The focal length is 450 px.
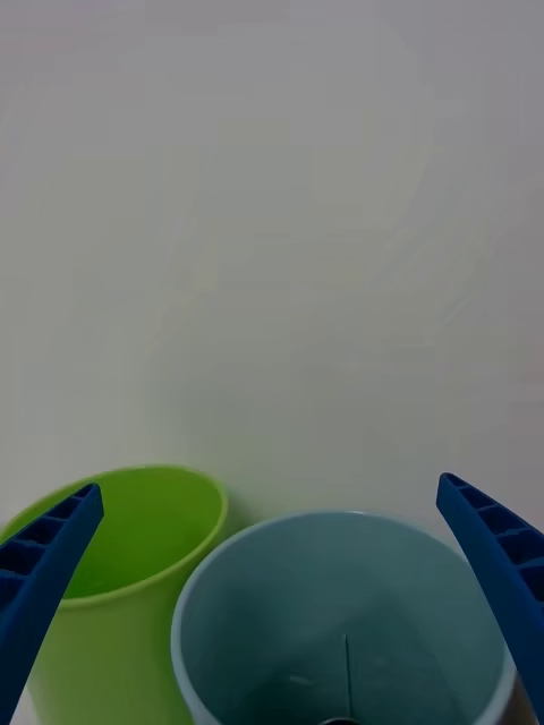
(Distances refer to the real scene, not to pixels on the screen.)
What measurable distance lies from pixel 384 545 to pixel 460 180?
0.225 m

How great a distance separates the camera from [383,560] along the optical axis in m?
0.294

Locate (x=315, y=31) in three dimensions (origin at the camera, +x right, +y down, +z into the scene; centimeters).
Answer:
(2.8, -19.4, 25.5)

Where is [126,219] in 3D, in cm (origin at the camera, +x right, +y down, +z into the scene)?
(-11.8, -12.3, 37.2)

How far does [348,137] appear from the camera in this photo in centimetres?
26.1

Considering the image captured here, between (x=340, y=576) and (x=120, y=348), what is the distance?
273mm

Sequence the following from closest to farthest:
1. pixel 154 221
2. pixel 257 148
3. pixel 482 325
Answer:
pixel 482 325
pixel 257 148
pixel 154 221

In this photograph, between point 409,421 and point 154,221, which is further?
point 154,221

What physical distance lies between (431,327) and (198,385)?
0.195 metres

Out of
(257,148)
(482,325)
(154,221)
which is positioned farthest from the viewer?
(154,221)

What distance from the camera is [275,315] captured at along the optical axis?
0.316m

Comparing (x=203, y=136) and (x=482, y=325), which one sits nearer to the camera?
(x=482, y=325)

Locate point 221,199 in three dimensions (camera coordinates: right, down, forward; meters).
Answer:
(-0.033, -0.118, 0.316)

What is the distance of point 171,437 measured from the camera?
1.360 ft

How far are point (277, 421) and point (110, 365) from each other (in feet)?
0.630

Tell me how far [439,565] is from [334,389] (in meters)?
0.125

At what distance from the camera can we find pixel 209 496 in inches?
14.42

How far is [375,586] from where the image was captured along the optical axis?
0.303 m

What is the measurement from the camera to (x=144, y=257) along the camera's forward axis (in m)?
0.372

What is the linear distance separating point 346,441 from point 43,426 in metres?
0.398

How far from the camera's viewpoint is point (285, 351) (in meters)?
0.320

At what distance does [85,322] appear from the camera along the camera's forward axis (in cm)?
44.0
